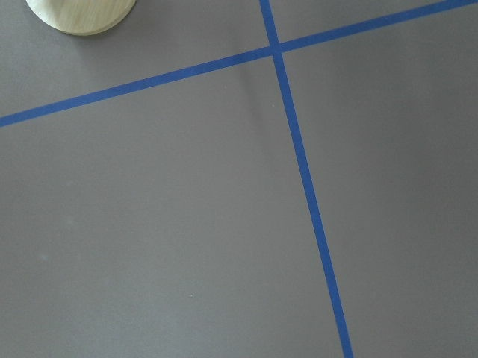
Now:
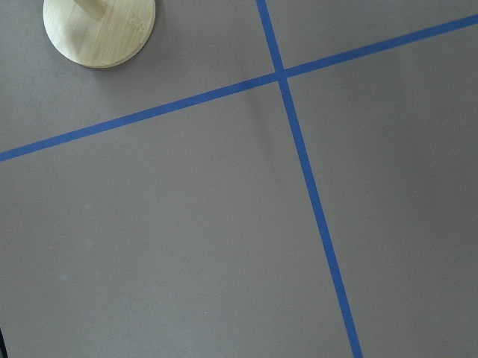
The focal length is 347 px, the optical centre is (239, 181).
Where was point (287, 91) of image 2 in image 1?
[282, 66]
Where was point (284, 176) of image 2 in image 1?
[276, 157]
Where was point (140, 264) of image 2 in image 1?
[123, 245]
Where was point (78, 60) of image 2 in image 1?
[57, 25]
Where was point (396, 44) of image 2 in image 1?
[398, 20]
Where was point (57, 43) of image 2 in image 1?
[34, 6]
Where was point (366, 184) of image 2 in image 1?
[360, 167]
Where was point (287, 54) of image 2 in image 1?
[283, 26]
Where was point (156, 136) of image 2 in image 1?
[142, 111]
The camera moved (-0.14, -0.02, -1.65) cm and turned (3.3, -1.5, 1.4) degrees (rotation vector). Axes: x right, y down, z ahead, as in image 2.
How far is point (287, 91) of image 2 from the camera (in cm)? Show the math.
Same point in image 1: (282, 66)
Lens distortion: small
Corrected for the turn = (282, 66) rotated by (-3.3, 1.5, -1.4) degrees = (288, 86)
Shift in y = 86 - 91 = -5 px, too small to triangulate
Depth ≈ 38.0 cm
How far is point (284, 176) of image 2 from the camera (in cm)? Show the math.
Same point in image 1: (276, 157)
Lens distortion: small
Corrected for the turn = (276, 157) rotated by (-3.3, 1.5, -1.4) degrees = (285, 176)
Shift in x = 285 - 284 = 1 px, too small to triangulate
Depth ≈ 38.3 cm
